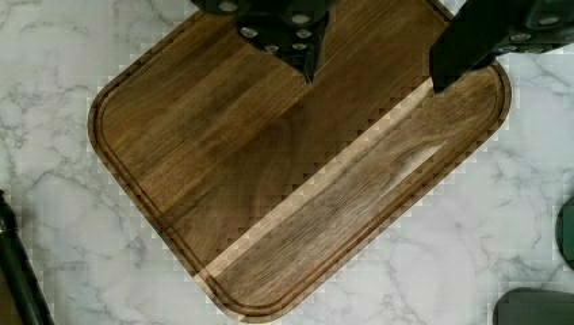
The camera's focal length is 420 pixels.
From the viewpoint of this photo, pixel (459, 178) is 44cm away.
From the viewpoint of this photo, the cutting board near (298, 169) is 44cm away.
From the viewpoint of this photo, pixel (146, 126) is 45cm away.
